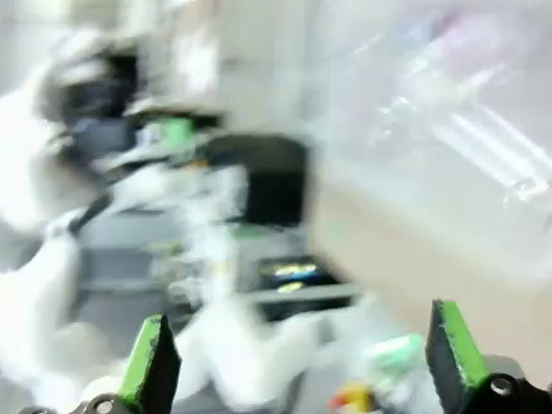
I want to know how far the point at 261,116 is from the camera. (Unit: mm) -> Estimated at 2840mm.
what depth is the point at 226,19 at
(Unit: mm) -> 2096mm, roughly.
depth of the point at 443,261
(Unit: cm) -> Maybe 62.4cm.
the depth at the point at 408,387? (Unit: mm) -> It's roughly 898mm from the lens.
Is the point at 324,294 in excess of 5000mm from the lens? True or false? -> False.
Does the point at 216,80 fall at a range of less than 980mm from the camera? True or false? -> False.
